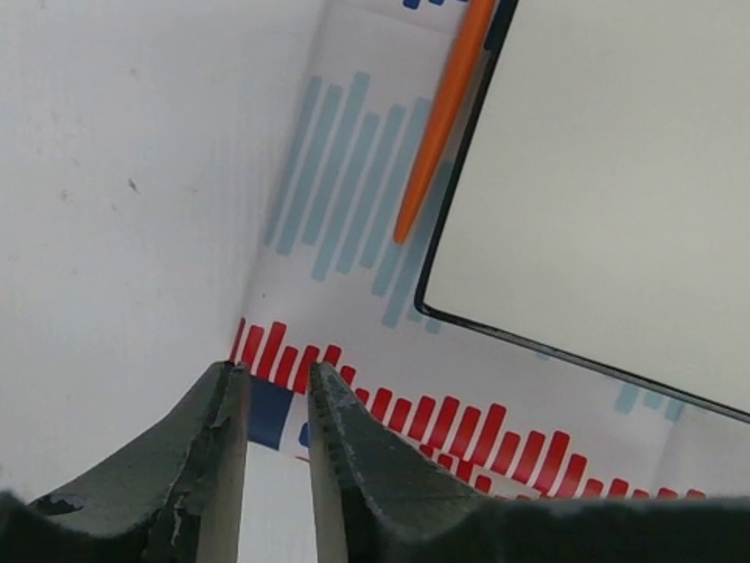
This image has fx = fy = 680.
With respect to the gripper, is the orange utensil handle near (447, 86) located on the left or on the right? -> Right.
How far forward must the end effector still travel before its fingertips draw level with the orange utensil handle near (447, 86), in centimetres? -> Around 13.4 cm.
